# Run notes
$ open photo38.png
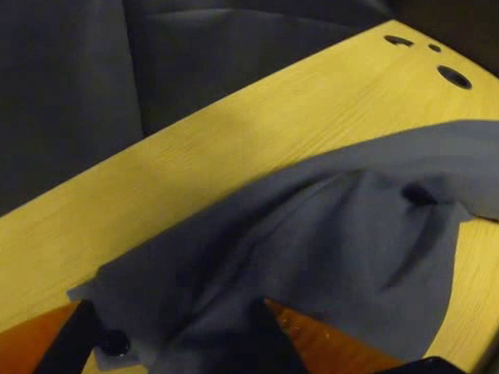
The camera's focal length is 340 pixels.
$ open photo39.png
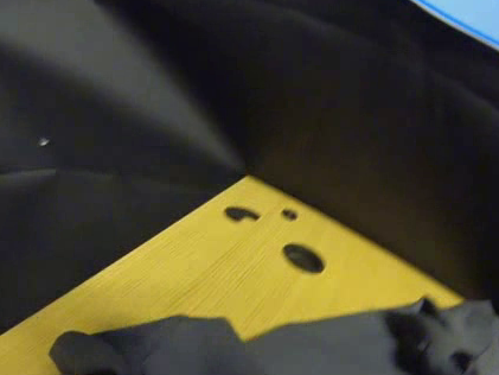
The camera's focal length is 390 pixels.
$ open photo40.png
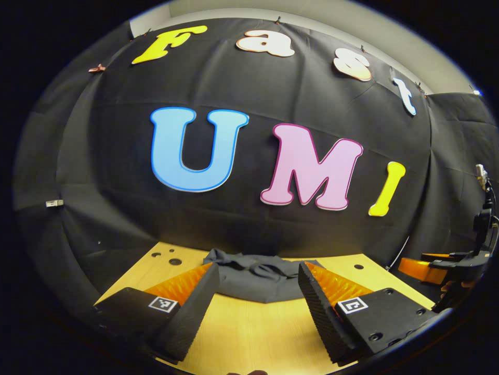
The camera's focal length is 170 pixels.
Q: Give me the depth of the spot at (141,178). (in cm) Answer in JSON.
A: {"result_cm": 51.5}
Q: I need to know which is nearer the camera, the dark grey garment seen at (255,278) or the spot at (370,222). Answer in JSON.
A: {"result": "dark grey garment seen at (255,278)"}
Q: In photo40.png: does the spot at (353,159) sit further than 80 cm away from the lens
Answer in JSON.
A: {"result": false}
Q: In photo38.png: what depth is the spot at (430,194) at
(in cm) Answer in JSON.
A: {"result_cm": 20.1}
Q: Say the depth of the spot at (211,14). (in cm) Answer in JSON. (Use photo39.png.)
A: {"result_cm": 43.9}
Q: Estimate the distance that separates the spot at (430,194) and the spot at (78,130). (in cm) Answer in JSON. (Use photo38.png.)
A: {"result_cm": 56.6}
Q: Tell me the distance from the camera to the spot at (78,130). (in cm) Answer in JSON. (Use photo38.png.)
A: {"result_cm": 54.1}
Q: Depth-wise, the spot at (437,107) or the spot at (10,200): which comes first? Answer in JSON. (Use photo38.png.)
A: {"result": "spot at (437,107)"}
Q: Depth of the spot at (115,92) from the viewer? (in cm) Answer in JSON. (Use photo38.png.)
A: {"result_cm": 53.8}
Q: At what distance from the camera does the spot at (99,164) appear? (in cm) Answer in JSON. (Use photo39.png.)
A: {"result_cm": 54.4}
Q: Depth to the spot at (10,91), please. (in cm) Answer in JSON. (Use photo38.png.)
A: {"result_cm": 40.9}
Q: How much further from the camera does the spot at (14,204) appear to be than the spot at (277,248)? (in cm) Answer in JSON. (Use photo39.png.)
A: {"result_cm": 6.5}
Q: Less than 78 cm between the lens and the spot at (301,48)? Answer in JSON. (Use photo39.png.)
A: {"result": true}
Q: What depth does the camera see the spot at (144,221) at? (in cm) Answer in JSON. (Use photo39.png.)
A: {"result_cm": 60.3}
